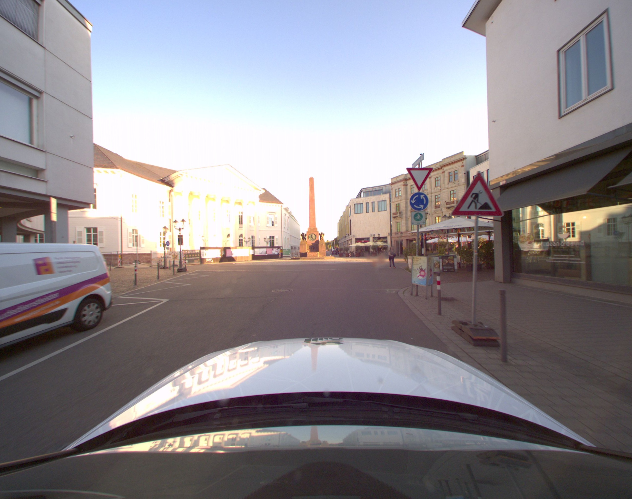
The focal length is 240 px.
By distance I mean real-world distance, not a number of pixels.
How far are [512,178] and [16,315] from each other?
13336mm

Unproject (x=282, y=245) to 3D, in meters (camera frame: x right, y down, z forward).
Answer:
(-9.55, -0.74, 59.58)

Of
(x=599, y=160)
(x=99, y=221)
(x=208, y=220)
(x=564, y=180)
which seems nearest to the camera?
(x=599, y=160)

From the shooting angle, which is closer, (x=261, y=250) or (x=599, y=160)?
(x=599, y=160)

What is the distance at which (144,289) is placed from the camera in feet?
33.8

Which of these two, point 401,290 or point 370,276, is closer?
point 401,290

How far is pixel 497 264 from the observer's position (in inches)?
385

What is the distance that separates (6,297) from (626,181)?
1112 cm

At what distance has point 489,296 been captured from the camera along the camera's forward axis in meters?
7.13

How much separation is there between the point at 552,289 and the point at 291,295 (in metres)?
8.56

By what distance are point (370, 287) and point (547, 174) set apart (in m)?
6.89

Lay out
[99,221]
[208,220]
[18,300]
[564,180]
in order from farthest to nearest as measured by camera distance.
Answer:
[208,220], [99,221], [564,180], [18,300]

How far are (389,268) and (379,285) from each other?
25.8ft

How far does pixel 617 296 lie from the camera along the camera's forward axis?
611 centimetres

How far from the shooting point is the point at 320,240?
32992mm

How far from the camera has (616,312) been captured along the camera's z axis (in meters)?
5.07

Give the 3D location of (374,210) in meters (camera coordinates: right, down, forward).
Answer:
(13.12, -8.83, 56.89)

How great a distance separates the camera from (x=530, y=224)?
43.9m

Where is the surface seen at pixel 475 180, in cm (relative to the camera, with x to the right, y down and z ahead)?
(260, -112, 398)

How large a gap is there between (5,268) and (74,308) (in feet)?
4.25

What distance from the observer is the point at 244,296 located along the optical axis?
7.62 meters

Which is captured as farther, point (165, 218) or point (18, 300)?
point (165, 218)

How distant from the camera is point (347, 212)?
64.9 meters
